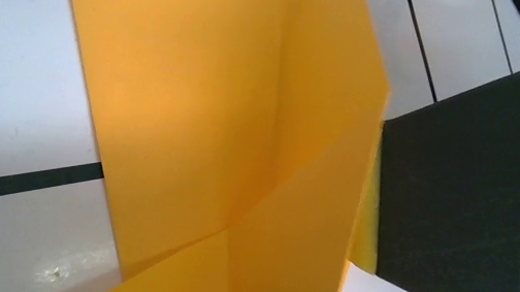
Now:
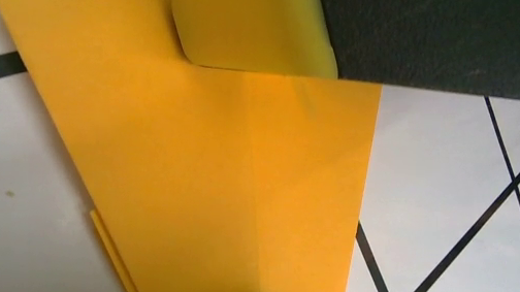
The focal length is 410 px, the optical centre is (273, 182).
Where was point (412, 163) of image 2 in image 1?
[392, 289]
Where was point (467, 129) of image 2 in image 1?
hidden
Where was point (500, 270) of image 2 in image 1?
out of view
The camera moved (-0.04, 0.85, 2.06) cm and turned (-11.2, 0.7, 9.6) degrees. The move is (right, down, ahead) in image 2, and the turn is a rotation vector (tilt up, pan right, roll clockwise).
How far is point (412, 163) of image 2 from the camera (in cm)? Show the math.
Match in image 1: (392, 289)
Lens distortion: small
Without the rotation = (392, 289) rotated by (11.2, -0.7, -9.6) degrees = (393, 187)
Disparity in y = 187 - 163 = 24 px
Pixels from centre = 187 - 182 = 5 px
Depth = (focal length * move down - pixels from centre * move ahead) / disparity = (410 * 0.85 - 5 * 2.06) / 24 = (348.5 - 10.3) / 24 = 338.2 / 24 = 14.1 cm
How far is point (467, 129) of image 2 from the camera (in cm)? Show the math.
Match in image 1: hidden, so can't triangulate
Estimated depth ~ 16.2 cm
